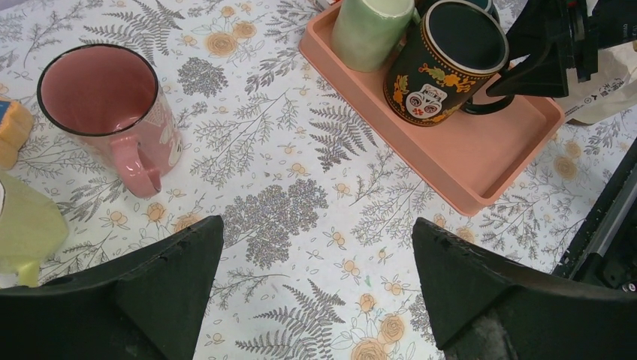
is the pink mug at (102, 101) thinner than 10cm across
Yep.

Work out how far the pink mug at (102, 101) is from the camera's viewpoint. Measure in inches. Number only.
12.0

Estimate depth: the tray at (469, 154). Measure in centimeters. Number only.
43.6

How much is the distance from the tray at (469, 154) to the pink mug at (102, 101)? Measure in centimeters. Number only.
43.3

